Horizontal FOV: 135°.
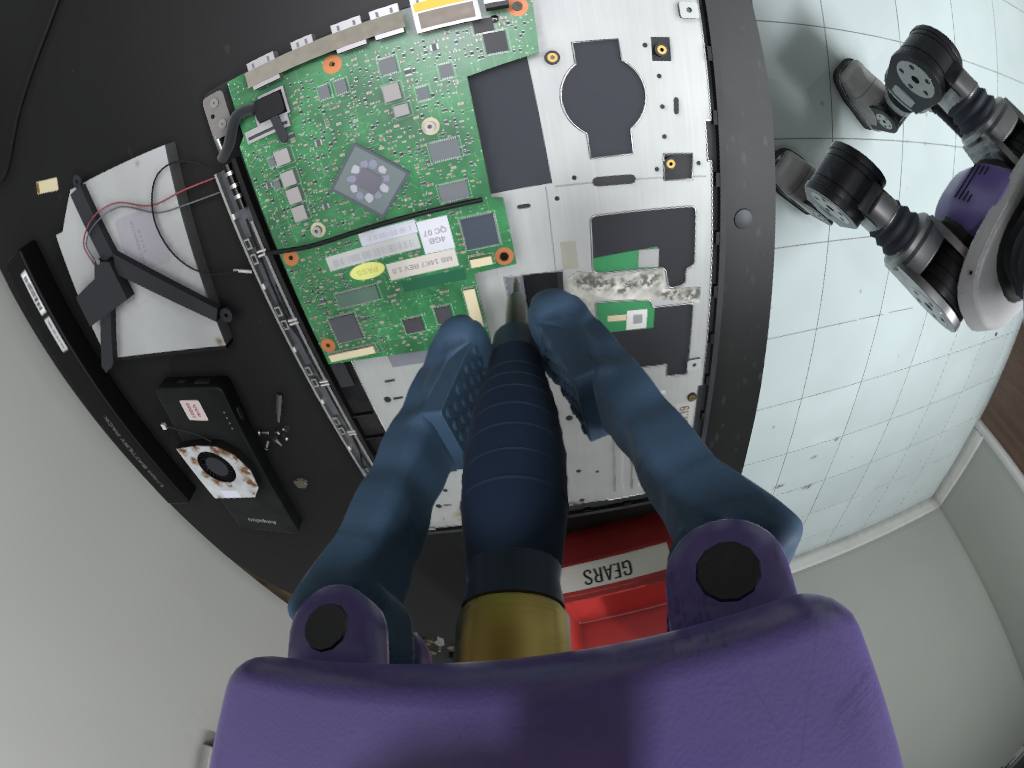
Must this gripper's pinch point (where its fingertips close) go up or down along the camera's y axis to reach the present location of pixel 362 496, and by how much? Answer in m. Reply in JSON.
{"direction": "down", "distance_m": 0.037}

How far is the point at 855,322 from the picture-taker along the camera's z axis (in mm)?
1103

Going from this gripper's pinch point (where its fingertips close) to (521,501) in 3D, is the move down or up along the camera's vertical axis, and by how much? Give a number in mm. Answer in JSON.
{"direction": "down", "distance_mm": 34}

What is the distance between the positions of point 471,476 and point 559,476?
17mm

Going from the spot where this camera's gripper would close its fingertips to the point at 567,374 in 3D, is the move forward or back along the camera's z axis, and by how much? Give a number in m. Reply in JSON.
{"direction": "back", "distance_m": 0.037}

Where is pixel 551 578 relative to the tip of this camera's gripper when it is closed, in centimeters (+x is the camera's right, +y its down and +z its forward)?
(0.6, 4.5, -6.9)

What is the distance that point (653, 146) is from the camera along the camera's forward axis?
0.17m

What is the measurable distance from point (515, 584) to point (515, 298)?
0.11 meters

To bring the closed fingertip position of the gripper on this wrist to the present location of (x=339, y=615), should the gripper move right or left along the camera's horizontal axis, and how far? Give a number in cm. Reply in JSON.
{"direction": "left", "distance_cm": 3.0}

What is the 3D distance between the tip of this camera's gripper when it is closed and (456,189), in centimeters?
8.7

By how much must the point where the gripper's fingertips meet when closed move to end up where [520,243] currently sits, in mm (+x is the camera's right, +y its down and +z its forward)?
(3, -54, 65)

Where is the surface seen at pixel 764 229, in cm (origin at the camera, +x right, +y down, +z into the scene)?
(14.1, -8.6, 20.4)

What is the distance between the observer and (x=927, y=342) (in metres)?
1.15

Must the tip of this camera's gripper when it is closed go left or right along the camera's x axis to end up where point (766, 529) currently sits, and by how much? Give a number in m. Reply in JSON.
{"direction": "right", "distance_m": 0.038}

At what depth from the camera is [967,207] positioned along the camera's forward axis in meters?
0.39

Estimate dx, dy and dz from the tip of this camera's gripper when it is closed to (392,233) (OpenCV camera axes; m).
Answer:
(-0.057, -0.057, 0.054)

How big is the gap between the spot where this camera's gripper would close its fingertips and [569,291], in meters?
0.09

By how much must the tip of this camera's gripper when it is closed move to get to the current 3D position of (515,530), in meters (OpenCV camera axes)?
(0.000, 0.038, -0.065)

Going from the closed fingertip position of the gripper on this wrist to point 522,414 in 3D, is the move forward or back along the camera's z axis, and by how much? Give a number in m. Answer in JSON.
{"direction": "back", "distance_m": 0.044}

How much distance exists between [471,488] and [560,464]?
19 millimetres
